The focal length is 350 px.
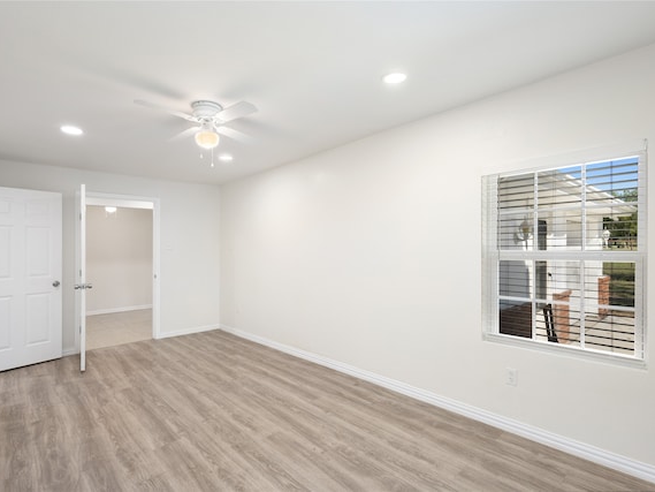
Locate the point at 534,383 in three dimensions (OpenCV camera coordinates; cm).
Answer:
(146, 97, 251)

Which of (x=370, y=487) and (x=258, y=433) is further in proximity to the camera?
(x=258, y=433)

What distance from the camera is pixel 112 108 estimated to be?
2.79 meters

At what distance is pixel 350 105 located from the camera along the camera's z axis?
2837mm

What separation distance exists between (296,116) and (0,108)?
2.37 m

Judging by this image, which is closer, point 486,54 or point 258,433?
point 486,54

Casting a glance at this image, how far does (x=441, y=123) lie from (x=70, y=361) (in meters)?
5.10

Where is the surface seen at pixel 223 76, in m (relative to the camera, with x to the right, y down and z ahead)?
(-0.70, -1.13, 2.32)

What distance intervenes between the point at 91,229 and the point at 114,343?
3487 millimetres

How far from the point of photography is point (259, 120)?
3124 millimetres

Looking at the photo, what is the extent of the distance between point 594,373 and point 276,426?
223cm

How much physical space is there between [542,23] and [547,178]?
3.43 feet

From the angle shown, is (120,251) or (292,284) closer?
(292,284)

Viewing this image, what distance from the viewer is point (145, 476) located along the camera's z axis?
213 cm

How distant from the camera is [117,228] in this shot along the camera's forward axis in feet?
25.5

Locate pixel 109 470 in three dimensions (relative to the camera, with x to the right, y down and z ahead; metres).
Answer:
(-1.38, 1.42, 2.18)

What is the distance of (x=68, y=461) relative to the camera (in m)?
2.28

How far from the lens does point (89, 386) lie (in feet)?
11.5

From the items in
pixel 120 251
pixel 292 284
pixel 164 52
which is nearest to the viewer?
pixel 164 52

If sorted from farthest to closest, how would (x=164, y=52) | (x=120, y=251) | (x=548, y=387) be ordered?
(x=120, y=251) > (x=548, y=387) > (x=164, y=52)

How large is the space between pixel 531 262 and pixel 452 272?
568 millimetres

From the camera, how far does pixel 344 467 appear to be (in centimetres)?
224

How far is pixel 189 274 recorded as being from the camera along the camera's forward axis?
581cm
